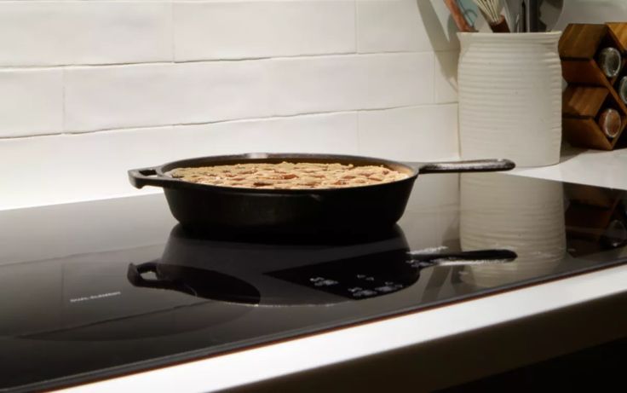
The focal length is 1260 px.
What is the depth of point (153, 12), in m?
1.531
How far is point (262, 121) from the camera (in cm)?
163.8
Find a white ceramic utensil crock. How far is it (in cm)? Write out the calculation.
Position in the image: (511, 96)
Edges: (504, 35), (518, 164)
Apparent size = sqrt((518 - 504)^2 + (164 - 35)^2) = 130 px
Real size: about 17.6 cm
Distance from the camera = focal length * real size / apparent size = 1260 * 17.6 / 130 = 170.6 cm
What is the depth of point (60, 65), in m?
1.471
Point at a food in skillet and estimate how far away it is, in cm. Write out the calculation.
Position in the image: (289, 176)
Edges: (166, 174), (408, 176)
Apparent size = sqrt((408 - 166)^2 + (176 - 174)^2) = 242 px
Real size: about 25.1 cm
Distance from the camera = focal length * real size / apparent size = 1260 * 25.1 / 242 = 130.7 cm
